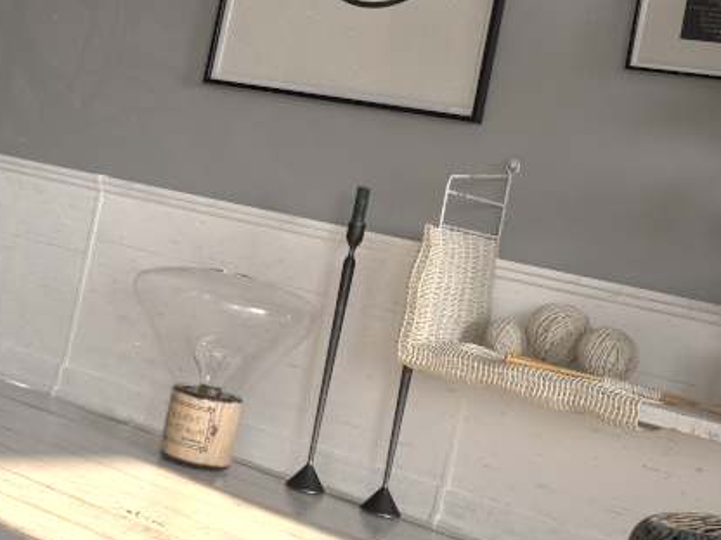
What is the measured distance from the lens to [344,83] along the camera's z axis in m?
3.70

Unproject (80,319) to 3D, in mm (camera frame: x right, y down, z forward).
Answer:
(-750, 134, 4121)

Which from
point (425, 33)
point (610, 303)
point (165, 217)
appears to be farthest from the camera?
point (165, 217)

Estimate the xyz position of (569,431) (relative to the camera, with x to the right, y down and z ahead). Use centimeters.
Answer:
(43, 33, 335)

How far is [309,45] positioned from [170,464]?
1.07 metres

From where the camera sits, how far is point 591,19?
340cm

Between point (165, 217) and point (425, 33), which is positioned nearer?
point (425, 33)

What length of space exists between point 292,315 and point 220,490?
0.40 m

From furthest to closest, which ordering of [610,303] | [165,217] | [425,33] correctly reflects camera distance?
[165,217] → [425,33] → [610,303]

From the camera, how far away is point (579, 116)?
339cm

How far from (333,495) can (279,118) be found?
3.05ft

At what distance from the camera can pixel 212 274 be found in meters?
3.45

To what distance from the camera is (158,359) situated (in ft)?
13.0

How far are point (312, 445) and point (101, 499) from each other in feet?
2.30

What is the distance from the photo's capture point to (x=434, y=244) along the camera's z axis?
126 inches

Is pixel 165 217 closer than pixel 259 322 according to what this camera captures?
No

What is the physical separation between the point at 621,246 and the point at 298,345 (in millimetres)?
843

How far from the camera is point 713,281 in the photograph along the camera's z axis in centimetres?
321

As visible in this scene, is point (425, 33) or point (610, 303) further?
point (425, 33)

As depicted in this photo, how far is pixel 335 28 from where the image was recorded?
3732mm

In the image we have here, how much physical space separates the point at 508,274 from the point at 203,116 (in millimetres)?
980

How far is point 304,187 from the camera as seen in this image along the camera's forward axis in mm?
3769

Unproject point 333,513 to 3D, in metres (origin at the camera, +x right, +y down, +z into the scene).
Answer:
(-0.06, 0.51, 3.36)
